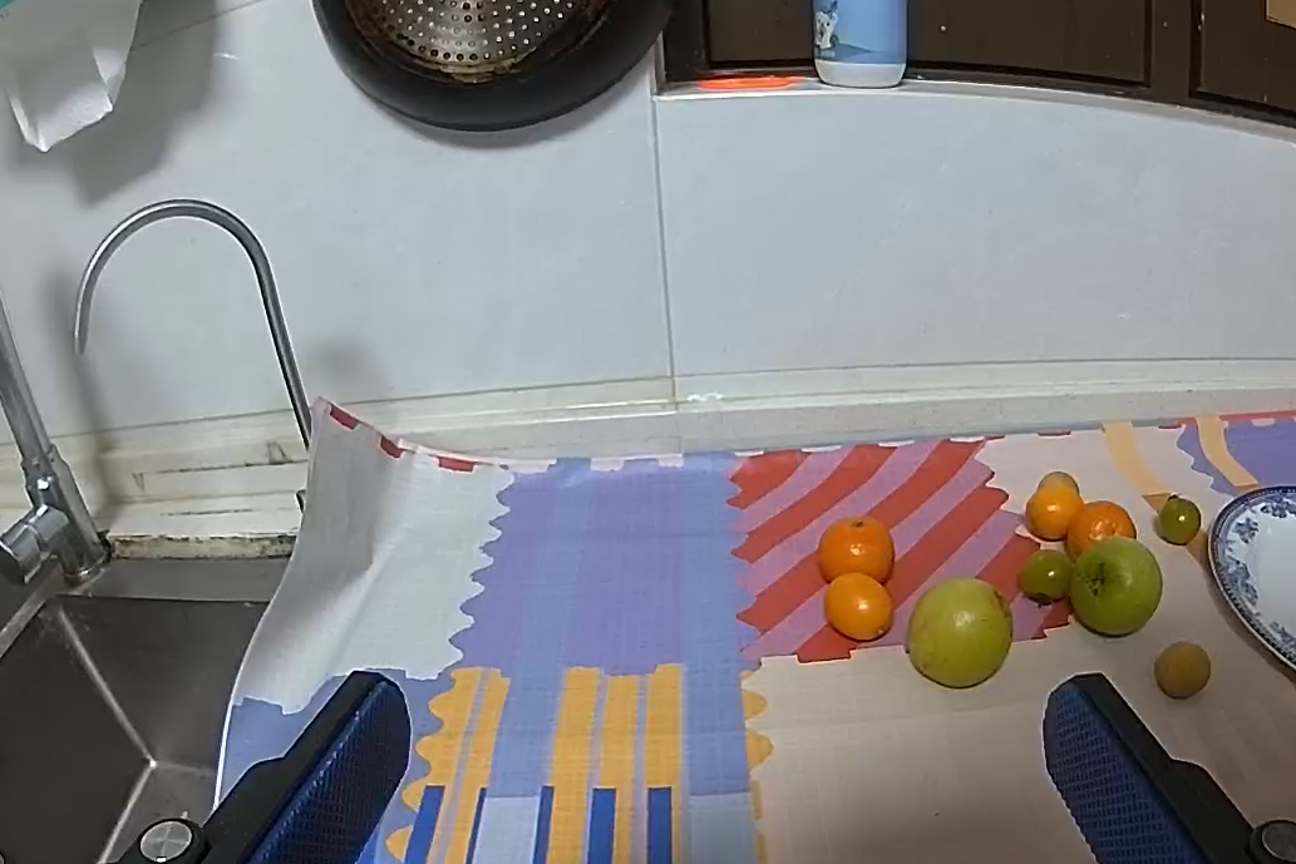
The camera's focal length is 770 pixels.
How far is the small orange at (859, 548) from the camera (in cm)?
40.0
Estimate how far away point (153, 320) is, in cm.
46.1
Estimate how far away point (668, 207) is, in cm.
45.5
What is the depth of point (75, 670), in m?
0.374
